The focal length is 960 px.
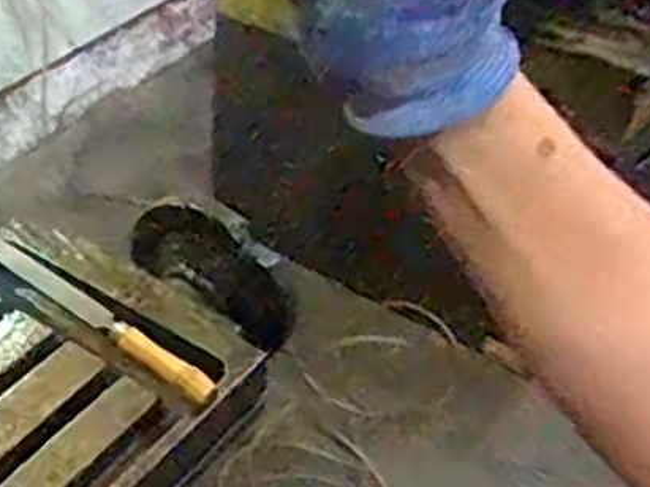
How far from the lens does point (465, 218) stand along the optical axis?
33.8 cm

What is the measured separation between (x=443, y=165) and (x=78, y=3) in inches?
82.81

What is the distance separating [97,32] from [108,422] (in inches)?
77.61

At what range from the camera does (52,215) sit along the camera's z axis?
84.23 inches

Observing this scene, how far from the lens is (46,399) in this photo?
59.0cm

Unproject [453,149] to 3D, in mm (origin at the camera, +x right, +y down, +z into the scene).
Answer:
(36, -28, 313)

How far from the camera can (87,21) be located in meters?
2.32

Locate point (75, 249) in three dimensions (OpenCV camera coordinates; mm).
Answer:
(-187, 3, 704)

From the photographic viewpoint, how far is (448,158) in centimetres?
31.7

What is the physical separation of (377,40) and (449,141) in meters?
0.04

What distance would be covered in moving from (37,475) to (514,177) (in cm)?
35.3

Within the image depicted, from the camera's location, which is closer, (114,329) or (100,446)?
(100,446)

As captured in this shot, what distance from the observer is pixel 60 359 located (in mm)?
612

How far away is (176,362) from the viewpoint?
0.60m

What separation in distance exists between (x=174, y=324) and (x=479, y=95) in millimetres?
405

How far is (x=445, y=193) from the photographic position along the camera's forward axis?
33.2 centimetres

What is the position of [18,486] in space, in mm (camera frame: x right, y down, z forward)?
(-180, 144, 538)

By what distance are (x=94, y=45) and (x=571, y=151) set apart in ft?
7.25

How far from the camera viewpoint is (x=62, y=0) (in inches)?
87.97
